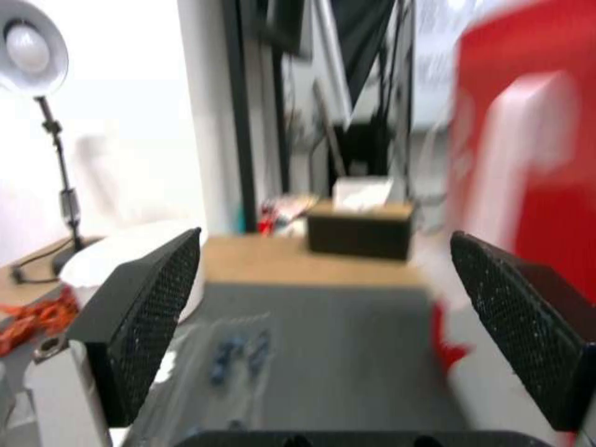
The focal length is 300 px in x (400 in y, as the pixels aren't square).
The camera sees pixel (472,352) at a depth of 11 in.
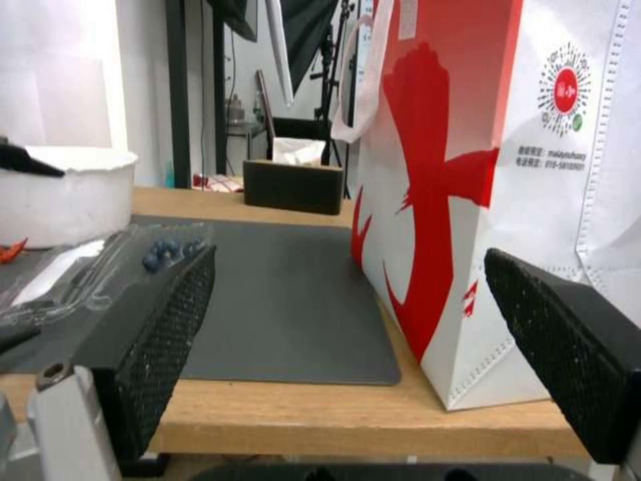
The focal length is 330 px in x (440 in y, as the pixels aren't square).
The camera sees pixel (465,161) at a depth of 9 in.
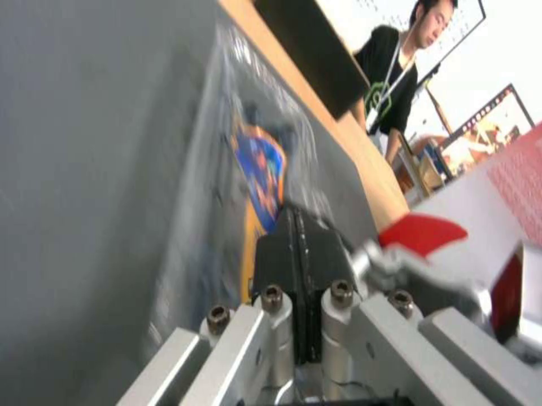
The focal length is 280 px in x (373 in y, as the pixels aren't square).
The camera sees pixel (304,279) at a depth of 4 in.
